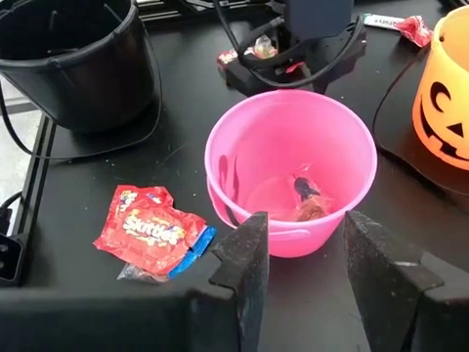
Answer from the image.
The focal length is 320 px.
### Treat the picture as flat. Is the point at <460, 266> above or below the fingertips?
below

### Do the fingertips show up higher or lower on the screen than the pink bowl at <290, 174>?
lower

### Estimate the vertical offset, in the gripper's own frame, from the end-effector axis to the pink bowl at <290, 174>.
down 7.9 centimeters

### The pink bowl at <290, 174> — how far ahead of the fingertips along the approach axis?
26.2 centimeters

